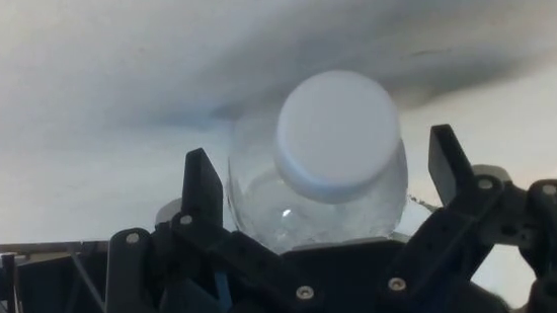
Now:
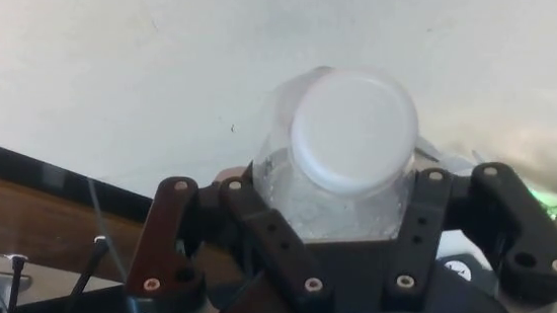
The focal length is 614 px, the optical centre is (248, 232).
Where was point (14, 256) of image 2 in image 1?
[2, 255]
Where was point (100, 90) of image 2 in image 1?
[32, 213]
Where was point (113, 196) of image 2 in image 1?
hidden
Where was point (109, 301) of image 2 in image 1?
hidden
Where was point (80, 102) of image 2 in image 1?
[12, 220]
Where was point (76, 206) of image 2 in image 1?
hidden
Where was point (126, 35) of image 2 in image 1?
[41, 191]
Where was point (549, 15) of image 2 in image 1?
out of view
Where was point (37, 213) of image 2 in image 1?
hidden
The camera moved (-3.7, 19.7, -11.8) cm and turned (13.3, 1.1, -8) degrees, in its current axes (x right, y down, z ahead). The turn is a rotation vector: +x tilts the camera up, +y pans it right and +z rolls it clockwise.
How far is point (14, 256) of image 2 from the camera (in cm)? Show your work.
In image 1: (2, 255)
Lens distortion: small
Corrected for the turn = (2, 255) rotated by (-13.3, -1.1, 8) degrees = (-30, 365)
Shift in y = 365 - 256 = 109 px
Pixels from centre = 365 - 232 = 133 px
Depth = (focal length × move down - pixels from centre × move ahead) / shift = (614 × 19.7 - 133 × (-11.8)) / 109 = (12095.8 - (-1569.4)) / 109 = 13665.2 / 109 = 125.4 cm
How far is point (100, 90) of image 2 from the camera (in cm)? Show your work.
In image 1: (32, 213)
Lens distortion: small
Corrected for the turn = (32, 213) rotated by (-13.3, -1.1, 8) degrees = (10, 325)
Shift in y = 325 - 90 = 235 px
Pixels from centre = 325 - 232 = 93 px
Depth = (focal length × move down - pixels from centre × move ahead) / shift = (614 × 19.7 - 93 × (-11.8)) / 235 = (12095.8 - (-1097.4)) / 235 = 13193.2 / 235 = 56.1 cm
